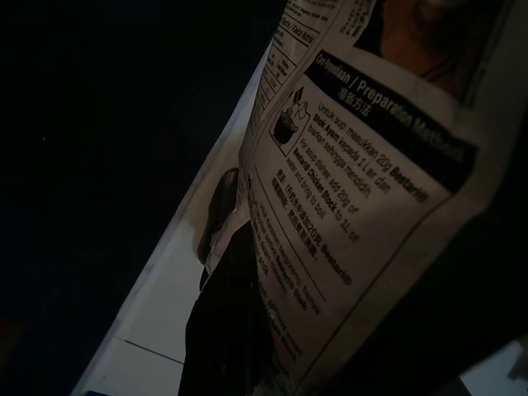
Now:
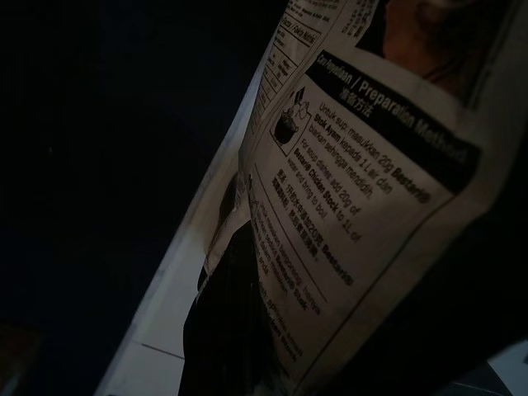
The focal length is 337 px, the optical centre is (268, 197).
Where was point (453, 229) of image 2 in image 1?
on the gripper
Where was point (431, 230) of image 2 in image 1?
on the gripper
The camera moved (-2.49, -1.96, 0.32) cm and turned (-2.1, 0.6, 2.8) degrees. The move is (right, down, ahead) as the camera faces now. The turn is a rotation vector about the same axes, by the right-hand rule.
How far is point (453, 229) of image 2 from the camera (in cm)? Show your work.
Match in image 1: it moves with the camera, so can't triangulate
Depth by eye ≈ 6.1 cm
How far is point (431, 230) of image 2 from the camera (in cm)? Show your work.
Match in image 1: it moves with the camera, so can't triangulate
Depth by eye ≈ 6.4 cm
